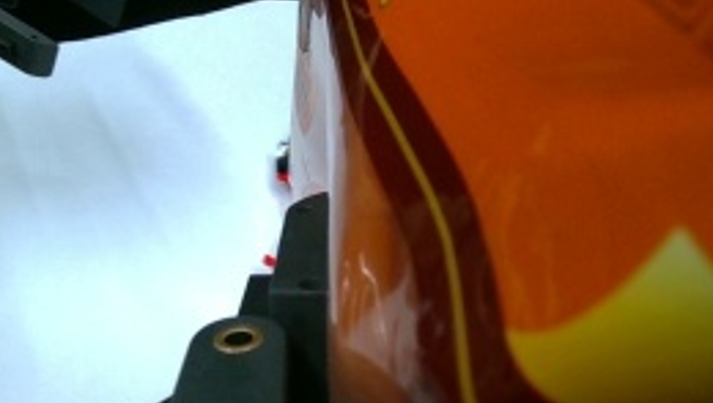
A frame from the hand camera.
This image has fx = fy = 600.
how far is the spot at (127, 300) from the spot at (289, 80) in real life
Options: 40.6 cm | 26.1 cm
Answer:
26.1 cm
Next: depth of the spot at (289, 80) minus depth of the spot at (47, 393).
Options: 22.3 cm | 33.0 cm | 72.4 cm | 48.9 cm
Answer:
22.3 cm
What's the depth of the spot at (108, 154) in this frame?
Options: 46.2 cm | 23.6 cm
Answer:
46.2 cm
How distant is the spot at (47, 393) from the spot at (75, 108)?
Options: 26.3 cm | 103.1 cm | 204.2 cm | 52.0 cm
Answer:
26.3 cm
